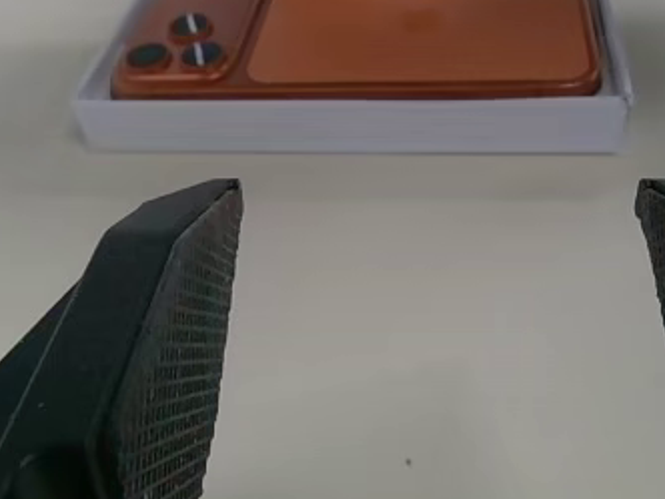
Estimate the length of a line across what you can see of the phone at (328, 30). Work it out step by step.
Actual size ≈ 15.4 cm
Edge pixels: (132, 33), (595, 28)
Apparent size = √((595 - 132)² + (33 - 28)²) = 463 px
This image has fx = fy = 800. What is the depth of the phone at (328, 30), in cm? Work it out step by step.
Distance = focal length · actual size / apparent size = 800 · 15.4 / 463 = 26.6 cm
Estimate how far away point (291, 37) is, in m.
0.264
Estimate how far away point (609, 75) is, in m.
0.241
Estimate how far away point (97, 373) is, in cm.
6.2
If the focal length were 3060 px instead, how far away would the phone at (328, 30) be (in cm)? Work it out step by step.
Distance = focal length · actual size / apparent size = 3060 · 15.4 / 463 = 101.8 cm
